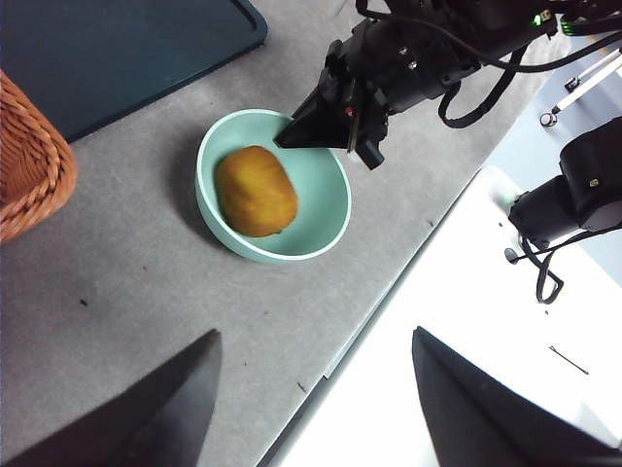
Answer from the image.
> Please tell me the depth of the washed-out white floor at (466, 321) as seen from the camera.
Roughly 42.2cm.
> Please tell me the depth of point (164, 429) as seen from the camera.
Roughly 8.6cm.
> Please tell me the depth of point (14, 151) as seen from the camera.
Roughly 25.7cm.
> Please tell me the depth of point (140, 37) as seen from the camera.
Roughly 37.5cm.
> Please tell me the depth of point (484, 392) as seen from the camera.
Roughly 8.5cm.
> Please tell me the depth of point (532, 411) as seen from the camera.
Roughly 7.9cm.
